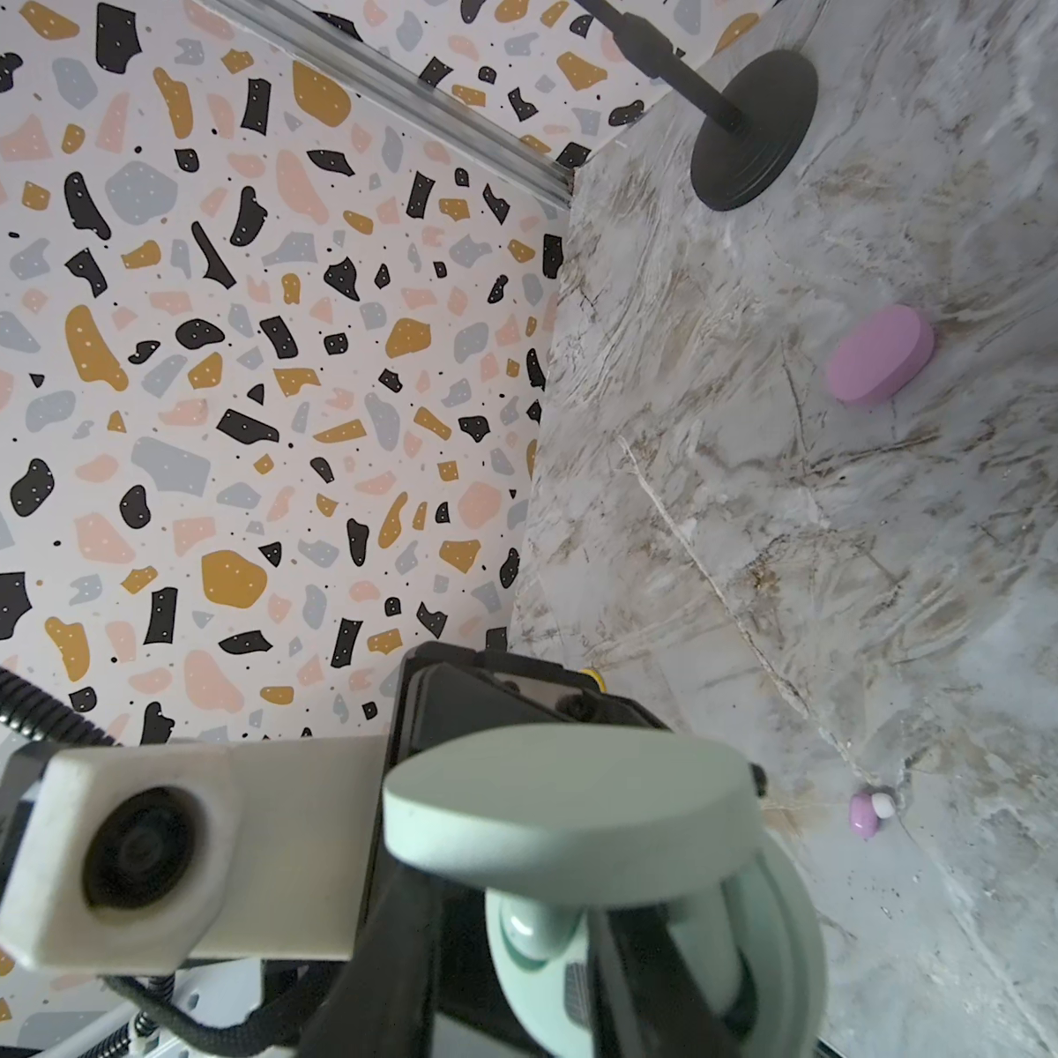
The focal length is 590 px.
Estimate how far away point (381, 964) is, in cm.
6.7
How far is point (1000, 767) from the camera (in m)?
0.293
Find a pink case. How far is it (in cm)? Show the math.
Location: (883, 350)
Edges: (852, 330), (905, 383)
Apparent size = √((905 - 852)² + (383 - 330)²) = 75 px
True size ≈ 4.5 cm
Depth = focal length · true size / apparent size = 590 · 4.5 / 75 = 35.4 cm
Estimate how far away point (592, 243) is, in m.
0.691
